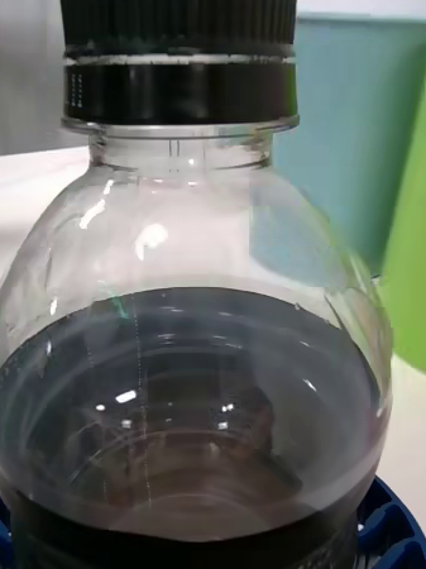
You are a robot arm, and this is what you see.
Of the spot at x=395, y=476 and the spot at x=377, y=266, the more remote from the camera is the spot at x=377, y=266.
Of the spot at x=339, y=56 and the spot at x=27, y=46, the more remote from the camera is the spot at x=27, y=46.
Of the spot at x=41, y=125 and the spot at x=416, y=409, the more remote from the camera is the spot at x=41, y=125.
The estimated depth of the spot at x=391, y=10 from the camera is 51.7 centimetres.
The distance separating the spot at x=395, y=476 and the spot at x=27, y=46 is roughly 162.0 centimetres.
